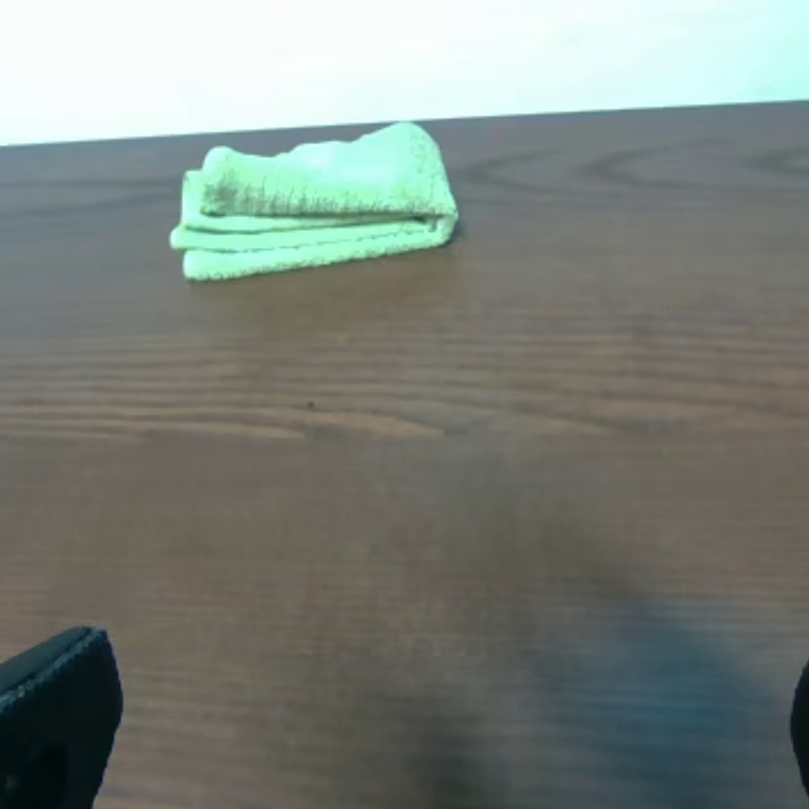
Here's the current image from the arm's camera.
**left/right distance from the fingertips to the duller green cloth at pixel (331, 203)
Roughly is fine. Use a full sentence.**
Laterally, the duller green cloth lies away from the gripper tips by 69 mm left.

**How far past the fingertips, in the pointing direction, is the duller green cloth? Roughly is fine. Use a full sentence.**
Looking down the gripper's axis, the fingertips are behind the duller green cloth by 367 mm.

